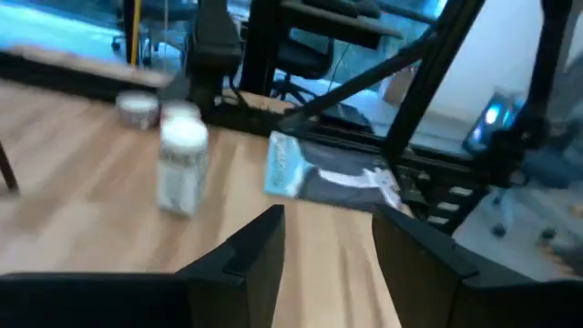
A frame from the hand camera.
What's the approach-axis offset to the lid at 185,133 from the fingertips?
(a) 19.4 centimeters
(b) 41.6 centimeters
(a)
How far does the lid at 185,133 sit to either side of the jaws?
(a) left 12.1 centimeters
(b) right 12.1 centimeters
(a)
